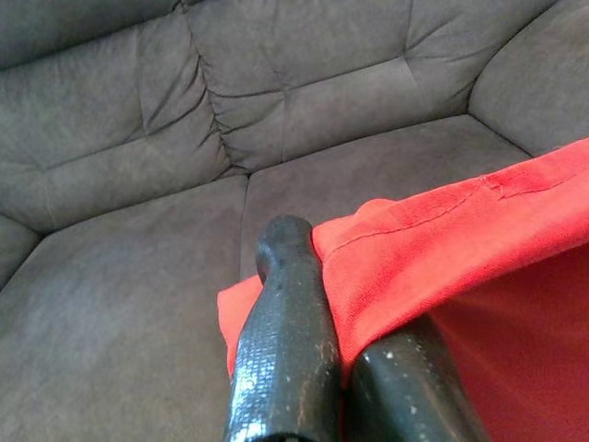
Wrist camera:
Depth comparison of the point at x=23, y=117 and the point at x=317, y=190: the farther is the point at x=23, y=117.
The point at x=136, y=52 sits 0.685 m from the camera.
In camera coordinates, the point at x=149, y=17 has a depth of 0.673 m.
The point at x=121, y=253 appears at a camera distance of 0.625 m.
The distance from the camera to the point at x=75, y=223 is 0.785 m.
In camera coordinates, the point at x=301, y=179 has a depth of 0.655 m.
